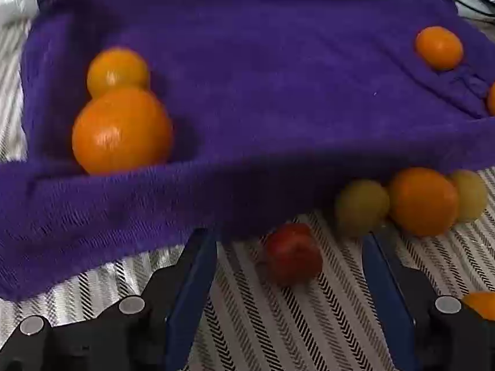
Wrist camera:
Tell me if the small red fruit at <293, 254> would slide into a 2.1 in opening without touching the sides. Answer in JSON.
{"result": true}

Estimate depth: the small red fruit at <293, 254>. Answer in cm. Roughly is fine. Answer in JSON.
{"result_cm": 12}

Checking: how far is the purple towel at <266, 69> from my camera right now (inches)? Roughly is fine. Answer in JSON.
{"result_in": 9}

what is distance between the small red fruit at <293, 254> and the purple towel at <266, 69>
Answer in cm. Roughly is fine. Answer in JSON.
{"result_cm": 13}

